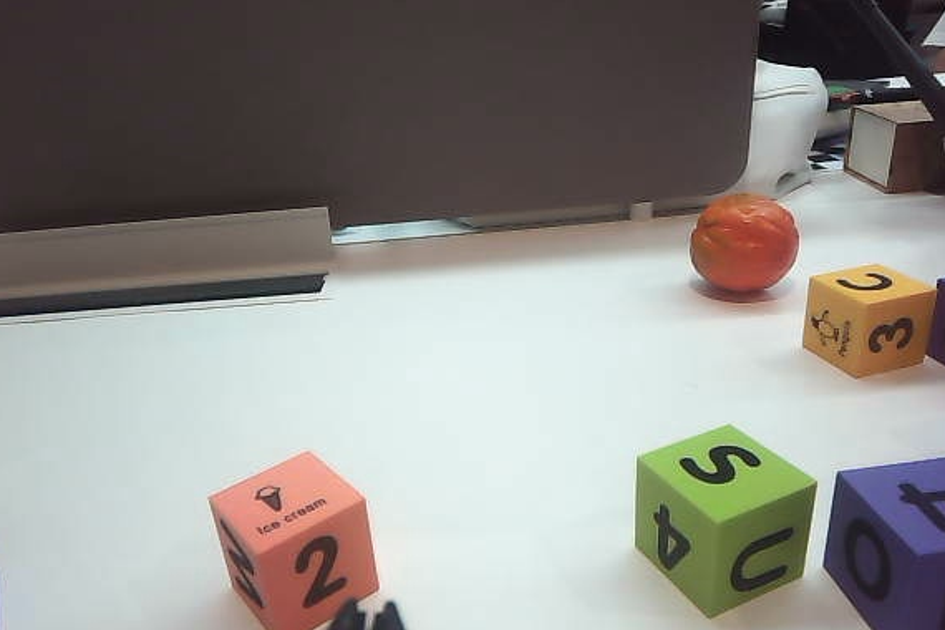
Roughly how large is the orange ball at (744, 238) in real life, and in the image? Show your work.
Actual span: about 7.2 cm
Opposite edges: (744, 194), (744, 290)
Span in the image = 290 - 194 = 96 px
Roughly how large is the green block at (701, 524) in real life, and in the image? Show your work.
Actual span: about 7.9 cm
Opposite edges: (641, 551), (809, 476)
Span in the image = sqrt((809 - 641)^2 + (551 - 476)^2) = 184 px
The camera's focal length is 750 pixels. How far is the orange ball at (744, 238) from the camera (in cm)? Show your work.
Depth = focal length * actual span / span in the image = 750 * 7.2 / 96 = 56.2 cm
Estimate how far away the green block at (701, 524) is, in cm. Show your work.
Depth = focal length * actual span / span in the image = 750 * 7.9 / 184 = 32.2 cm
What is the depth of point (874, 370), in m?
0.466
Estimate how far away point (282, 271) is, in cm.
74.2
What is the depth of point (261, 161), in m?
0.748
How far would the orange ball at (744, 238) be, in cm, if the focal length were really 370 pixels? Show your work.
Depth = focal length * actual span / span in the image = 370 * 7.2 / 96 = 27.8 cm
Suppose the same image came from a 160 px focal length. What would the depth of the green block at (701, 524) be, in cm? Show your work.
Depth = focal length * actual span / span in the image = 160 * 7.9 / 184 = 6.9 cm
